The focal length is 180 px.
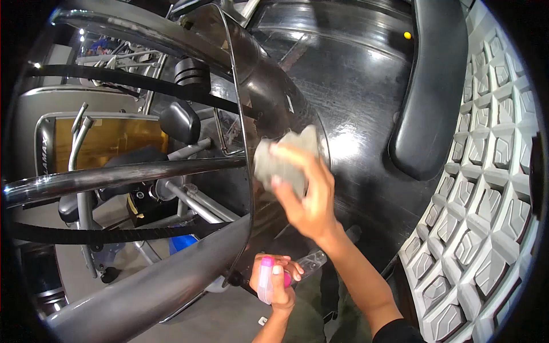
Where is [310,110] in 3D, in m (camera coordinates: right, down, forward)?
(0.212, -0.386, 0.978)

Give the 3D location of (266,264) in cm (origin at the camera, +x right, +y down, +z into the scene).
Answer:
(-1.0, 12.4, 22.4)

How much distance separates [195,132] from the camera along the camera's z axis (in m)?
0.907

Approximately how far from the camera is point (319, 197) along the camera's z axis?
0.199 m

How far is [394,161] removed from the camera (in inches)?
20.08

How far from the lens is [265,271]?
0.731ft

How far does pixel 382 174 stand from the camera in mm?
852

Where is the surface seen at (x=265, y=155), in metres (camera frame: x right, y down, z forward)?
(-0.008, -0.020, 0.174)

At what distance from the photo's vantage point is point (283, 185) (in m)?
0.194

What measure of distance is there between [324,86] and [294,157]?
37.34 inches

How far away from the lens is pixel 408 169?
0.473 m

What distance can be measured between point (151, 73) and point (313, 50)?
1.947m

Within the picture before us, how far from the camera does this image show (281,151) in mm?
179

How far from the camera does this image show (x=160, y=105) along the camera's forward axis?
159.9cm

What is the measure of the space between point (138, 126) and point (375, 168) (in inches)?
91.14
